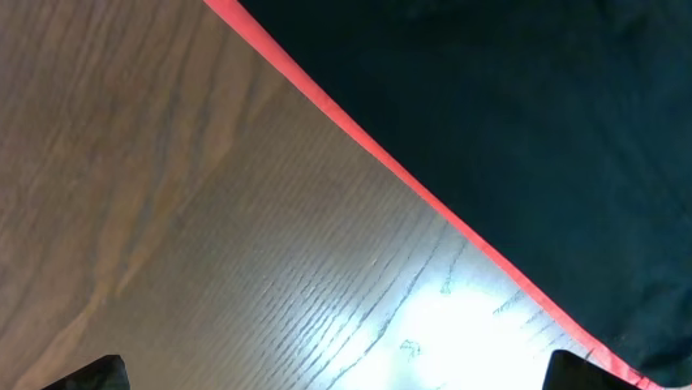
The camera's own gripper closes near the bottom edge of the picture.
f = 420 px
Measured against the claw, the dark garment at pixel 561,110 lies right.
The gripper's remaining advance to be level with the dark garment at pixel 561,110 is 8in.
